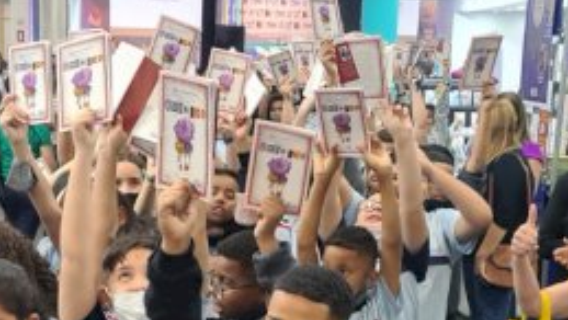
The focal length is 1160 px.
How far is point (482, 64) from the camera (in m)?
6.188
